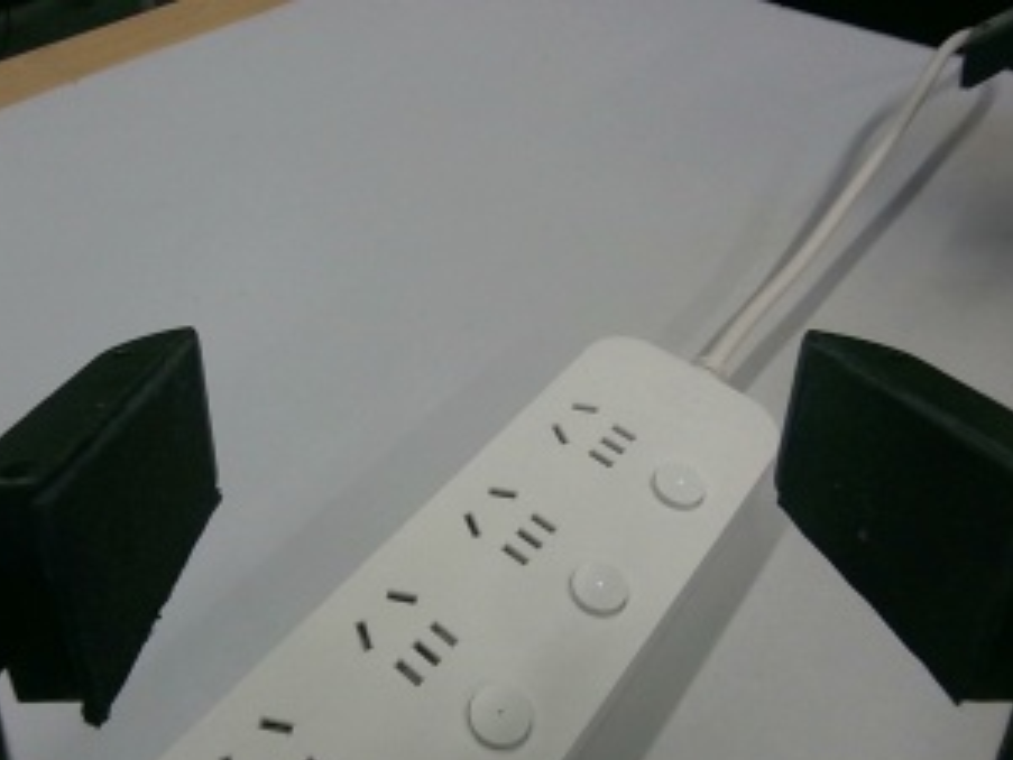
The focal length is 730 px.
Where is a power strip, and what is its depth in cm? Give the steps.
Pixel: (540, 590)
Opposite edges: (387, 544), (576, 740)
Apparent span = √((576 − 387)² + (740 − 544)²) = 272 px
Actual span ≈ 6.7 cm
Distance = focal length × actual span / apparent span = 730 × 6.7 / 272 = 18.0 cm
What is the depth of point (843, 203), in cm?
31.8
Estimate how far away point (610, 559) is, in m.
0.195
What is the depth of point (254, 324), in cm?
29.7
